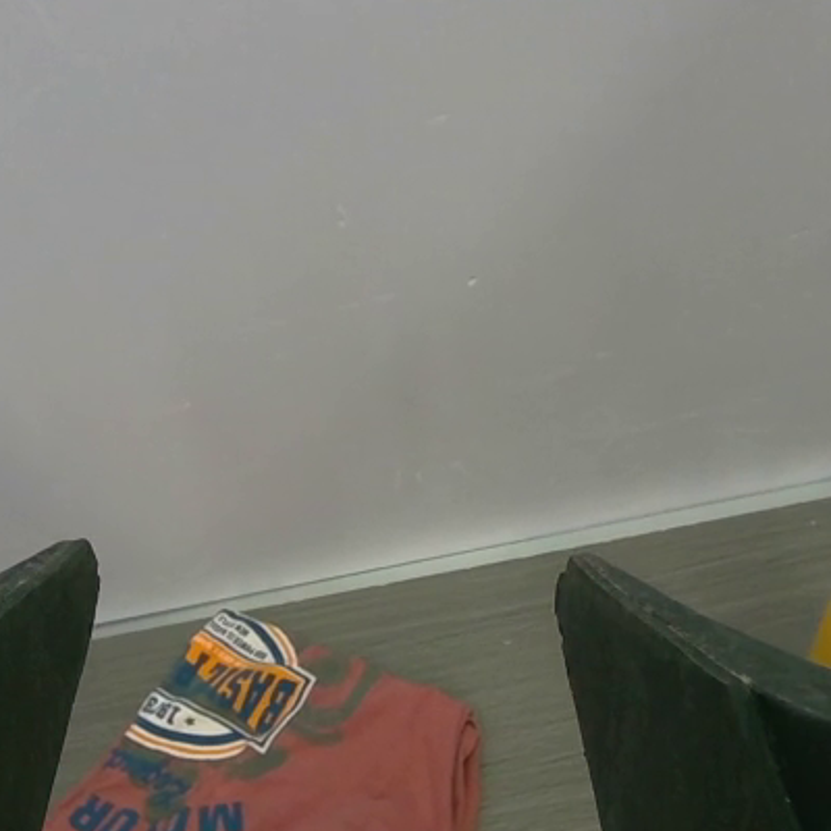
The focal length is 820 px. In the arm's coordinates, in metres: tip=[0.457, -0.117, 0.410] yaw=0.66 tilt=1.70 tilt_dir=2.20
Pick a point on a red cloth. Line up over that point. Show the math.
Red cloth: at (283, 805)
Going straight down, the gripper lands: below the image
Error right in the image ≈ -0.102 m
Error up in the image ≈ 0.130 m
Image right, in the arm's axes = (cos(yaw), sin(yaw)) = (cos(0.66), sin(0.66)) = (0.790, 0.613)
Image up, in the arm's axes = (-sin(yaw), cos(yaw)) = (-0.613, 0.790)
Move = error right × image right + error up × image up = -0.102 × (0.790, 0.613) + 0.130 × (-0.613, 0.790) = (-0.160, 0.040) m
New position = tip + move = (0.457, -0.117) + (-0.160, 0.040) = (0.297, -0.077) m
Distance to move = √((-0.160)² + 0.040²) = 0.165 m
Lined up before moving (within 0.02 m)? 0.165 ≥ 0.02, so no
